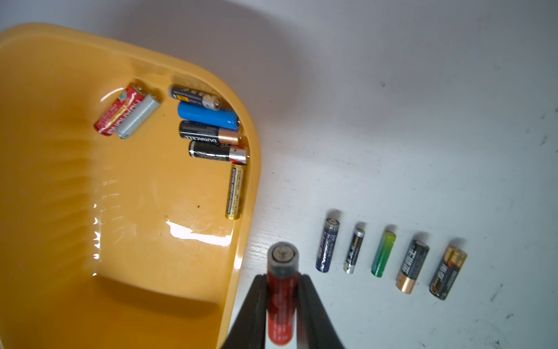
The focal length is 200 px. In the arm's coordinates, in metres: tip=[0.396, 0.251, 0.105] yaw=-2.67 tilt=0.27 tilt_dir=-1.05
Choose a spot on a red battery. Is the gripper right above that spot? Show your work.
Red battery: at (282, 261)
Where the gripper would land: (279, 284)
Offset right in the picture ≈ 0.001 m
Offset up in the picture ≈ 0.018 m
Picture right, in the arm's axes = (cos(yaw), sin(yaw)) = (cos(-2.67), sin(-2.67)) = (-0.891, -0.454)
Picture up, in the arm's axes = (-sin(yaw), cos(yaw)) = (0.454, -0.891)
Move = offset right * picture right + offset up * picture up = 0.001 * (-0.891, -0.454) + 0.018 * (0.454, -0.891) = (0.007, -0.016) m
Goal = tip + move = (0.396, 0.251) + (0.007, -0.016) = (0.403, 0.235) m
Distance to move = sqrt(0.007^2 + (-0.016)^2) = 0.017 m
Lined up (within 0.02 m)? 0.017 < 0.02, so yes
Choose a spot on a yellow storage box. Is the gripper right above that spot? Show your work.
Yellow storage box: at (75, 210)
Where the gripper would land: (279, 284)
Offset right in the picture ≈ -0.179 m
Offset up in the picture ≈ 0.005 m
Picture right, in the arm's axes = (cos(yaw), sin(yaw)) = (cos(-2.67), sin(-2.67)) = (-0.891, -0.454)
Picture up, in the arm's axes = (-sin(yaw), cos(yaw)) = (0.454, -0.891)
Move = offset right * picture right + offset up * picture up = -0.179 * (-0.891, -0.454) + 0.005 * (0.454, -0.891) = (0.162, 0.077) m
Goal = tip + move = (0.396, 0.251) + (0.162, 0.077) = (0.558, 0.328) m
Distance to move = sqrt(0.162^2 + 0.077^2) = 0.179 m
Lined up (within 0.02 m)? 0.179 >= 0.02, so no
